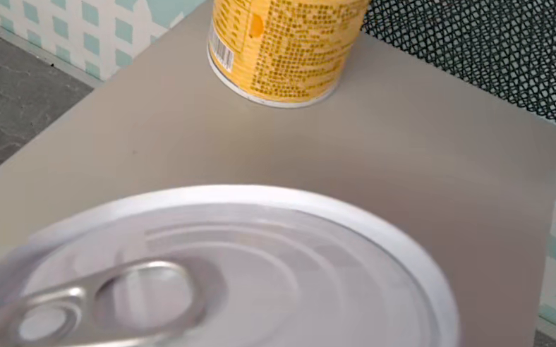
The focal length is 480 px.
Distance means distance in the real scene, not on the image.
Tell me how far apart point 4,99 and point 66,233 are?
2.170 feet

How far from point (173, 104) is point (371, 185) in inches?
3.88

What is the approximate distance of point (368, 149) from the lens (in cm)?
23.5

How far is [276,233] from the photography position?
95 mm

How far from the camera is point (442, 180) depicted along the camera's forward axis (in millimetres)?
234

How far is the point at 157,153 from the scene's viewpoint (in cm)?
20.4

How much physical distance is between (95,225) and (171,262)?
22mm

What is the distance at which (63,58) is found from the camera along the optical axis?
738 mm

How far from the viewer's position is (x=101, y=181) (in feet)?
0.618

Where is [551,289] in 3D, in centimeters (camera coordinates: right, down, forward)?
(32.9, 13.2, 63.9)

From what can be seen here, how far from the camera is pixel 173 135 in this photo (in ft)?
0.698

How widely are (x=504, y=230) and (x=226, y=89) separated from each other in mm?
140

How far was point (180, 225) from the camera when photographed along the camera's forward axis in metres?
0.096

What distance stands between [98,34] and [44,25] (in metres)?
0.112

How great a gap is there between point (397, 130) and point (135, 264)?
0.187 metres

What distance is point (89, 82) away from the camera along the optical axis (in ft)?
2.332

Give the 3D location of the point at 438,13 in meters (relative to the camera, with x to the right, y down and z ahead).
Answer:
(0.092, -0.089, 0.292)

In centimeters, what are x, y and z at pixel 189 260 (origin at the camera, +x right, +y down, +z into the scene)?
(-1.7, 1.5, 8.7)

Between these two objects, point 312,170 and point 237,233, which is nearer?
point 237,233
